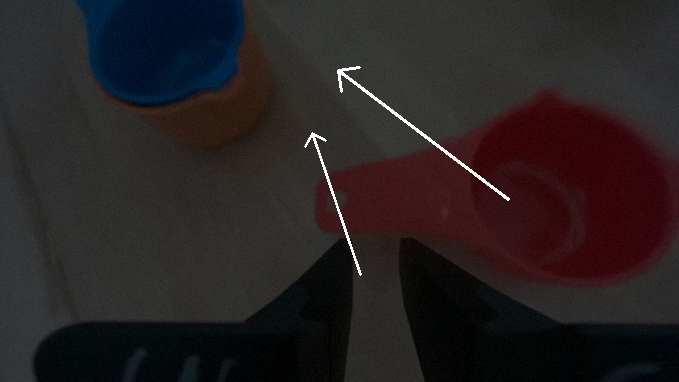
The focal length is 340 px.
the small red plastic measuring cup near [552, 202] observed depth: 16.5 cm
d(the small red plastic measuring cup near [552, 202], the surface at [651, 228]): 4.3 cm
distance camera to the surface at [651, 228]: 12.4 cm
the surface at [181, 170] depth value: 20.1 cm
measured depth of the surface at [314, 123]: 20.2 cm
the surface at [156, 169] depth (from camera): 20.3 cm
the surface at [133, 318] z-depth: 17.5 cm
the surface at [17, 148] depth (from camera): 21.9 cm
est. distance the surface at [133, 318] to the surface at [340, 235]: 11.5 cm
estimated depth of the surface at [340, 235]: 17.8 cm
